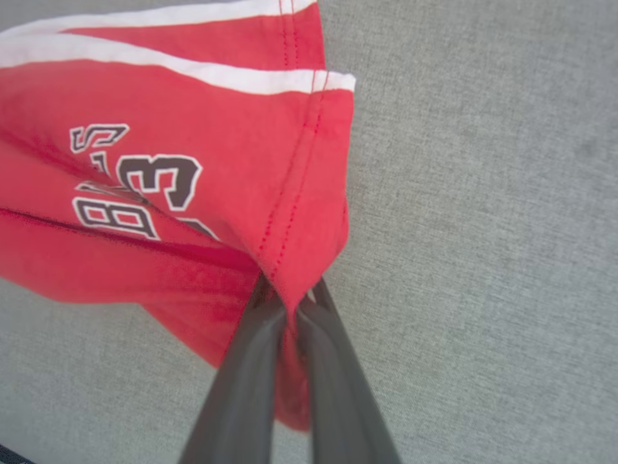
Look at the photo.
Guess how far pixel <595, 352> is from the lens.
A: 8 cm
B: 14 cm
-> B
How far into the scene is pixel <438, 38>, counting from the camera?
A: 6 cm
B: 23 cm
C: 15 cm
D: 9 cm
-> C
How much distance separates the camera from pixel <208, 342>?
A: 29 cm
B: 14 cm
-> B
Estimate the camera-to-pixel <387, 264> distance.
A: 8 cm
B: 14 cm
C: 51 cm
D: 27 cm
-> B
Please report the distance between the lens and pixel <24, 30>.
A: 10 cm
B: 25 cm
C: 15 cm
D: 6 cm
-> C
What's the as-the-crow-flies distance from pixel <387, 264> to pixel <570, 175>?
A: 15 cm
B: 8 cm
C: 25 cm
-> B
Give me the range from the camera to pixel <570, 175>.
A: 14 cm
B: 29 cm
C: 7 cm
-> A
